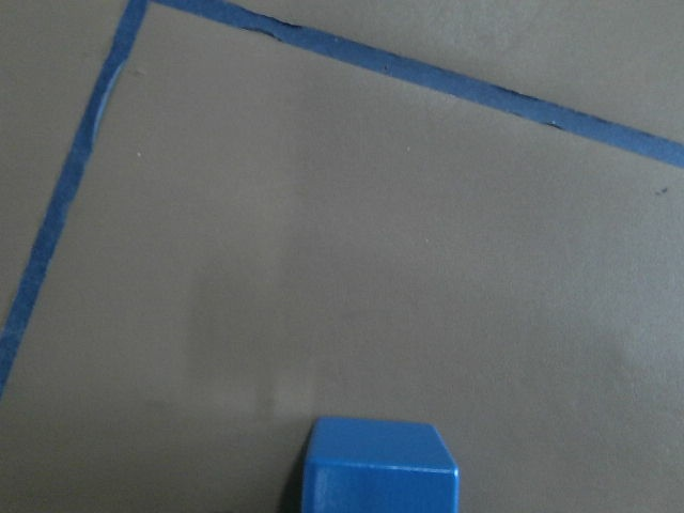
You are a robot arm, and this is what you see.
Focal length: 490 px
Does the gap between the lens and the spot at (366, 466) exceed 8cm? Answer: Yes
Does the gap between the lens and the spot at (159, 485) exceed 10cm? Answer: Yes
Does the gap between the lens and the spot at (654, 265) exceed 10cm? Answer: Yes
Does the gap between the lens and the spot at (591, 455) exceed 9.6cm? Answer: Yes
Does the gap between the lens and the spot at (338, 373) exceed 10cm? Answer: Yes
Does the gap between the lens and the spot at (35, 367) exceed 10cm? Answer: Yes
